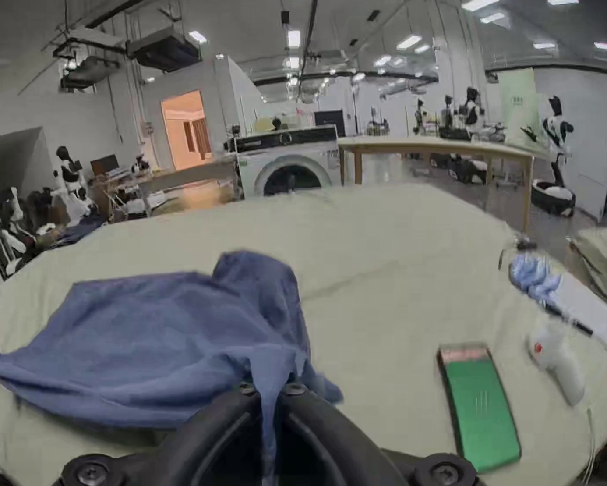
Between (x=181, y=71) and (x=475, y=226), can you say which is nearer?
(x=475, y=226)

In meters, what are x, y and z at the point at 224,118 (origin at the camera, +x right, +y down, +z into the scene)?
(-1.851, -3.158, 5.535)

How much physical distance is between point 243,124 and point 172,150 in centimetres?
201.9

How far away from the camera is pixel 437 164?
4.550 m

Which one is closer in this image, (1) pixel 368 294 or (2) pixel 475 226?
(1) pixel 368 294

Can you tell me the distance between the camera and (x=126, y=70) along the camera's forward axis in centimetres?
401.7

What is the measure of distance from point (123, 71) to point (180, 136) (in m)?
2.512

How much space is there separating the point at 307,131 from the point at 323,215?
792 mm

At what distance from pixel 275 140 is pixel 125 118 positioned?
5.740 meters

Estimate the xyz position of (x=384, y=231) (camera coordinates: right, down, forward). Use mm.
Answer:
(203, -30, 610)

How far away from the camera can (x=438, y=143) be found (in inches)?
52.31

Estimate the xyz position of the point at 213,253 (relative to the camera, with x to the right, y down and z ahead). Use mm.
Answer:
(-218, 24, 577)

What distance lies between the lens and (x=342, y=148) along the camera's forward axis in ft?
4.494

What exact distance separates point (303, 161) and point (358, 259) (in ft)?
3.354

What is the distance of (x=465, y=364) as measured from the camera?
0.242 m

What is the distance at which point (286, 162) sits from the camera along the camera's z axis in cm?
138.5

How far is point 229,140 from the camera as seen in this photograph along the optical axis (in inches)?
103.26

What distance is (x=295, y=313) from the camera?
1.116ft

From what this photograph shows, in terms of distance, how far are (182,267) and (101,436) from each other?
40.5 cm

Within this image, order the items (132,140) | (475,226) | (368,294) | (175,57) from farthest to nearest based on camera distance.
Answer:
1. (132,140)
2. (175,57)
3. (475,226)
4. (368,294)

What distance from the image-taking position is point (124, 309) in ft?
1.210

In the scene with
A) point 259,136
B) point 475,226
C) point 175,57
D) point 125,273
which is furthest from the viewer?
point 175,57

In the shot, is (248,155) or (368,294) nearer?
(368,294)
